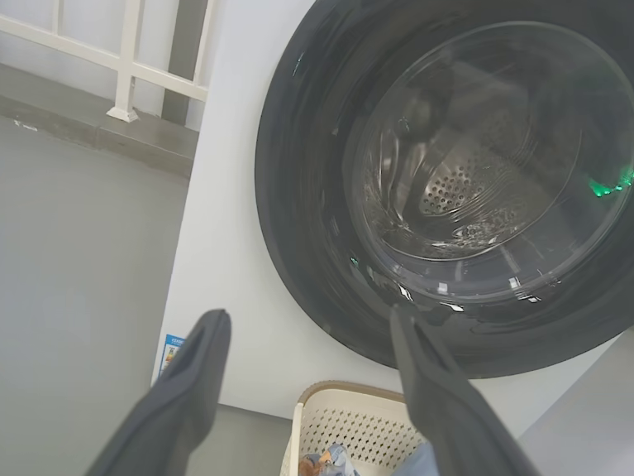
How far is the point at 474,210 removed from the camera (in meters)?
0.510

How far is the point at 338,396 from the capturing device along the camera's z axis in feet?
1.877

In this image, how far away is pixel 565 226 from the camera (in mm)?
484

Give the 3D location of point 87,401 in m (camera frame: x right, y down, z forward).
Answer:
(-0.326, 0.234, 0.563)

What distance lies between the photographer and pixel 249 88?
39.8 cm

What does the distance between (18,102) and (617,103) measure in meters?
1.417

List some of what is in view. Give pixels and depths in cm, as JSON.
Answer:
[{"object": "door", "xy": [306, 204], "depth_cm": 42.8}, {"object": "white railing", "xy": [124, 55], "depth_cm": 124.8}]

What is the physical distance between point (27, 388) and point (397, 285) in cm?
52.8

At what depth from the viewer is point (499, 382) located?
22.98 inches

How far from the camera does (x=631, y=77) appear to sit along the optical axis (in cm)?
37.4

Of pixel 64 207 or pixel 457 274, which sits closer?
pixel 457 274

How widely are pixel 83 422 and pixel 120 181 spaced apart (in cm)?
75.1

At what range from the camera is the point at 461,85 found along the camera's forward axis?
1.380 ft

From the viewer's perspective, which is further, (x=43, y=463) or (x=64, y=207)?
(x=64, y=207)

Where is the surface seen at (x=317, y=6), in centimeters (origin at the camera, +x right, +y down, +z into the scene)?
(0.1, -18.8, 34.8)

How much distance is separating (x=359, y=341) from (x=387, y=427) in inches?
8.02

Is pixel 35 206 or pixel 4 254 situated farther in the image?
pixel 35 206

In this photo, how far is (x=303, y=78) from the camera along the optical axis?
370 mm
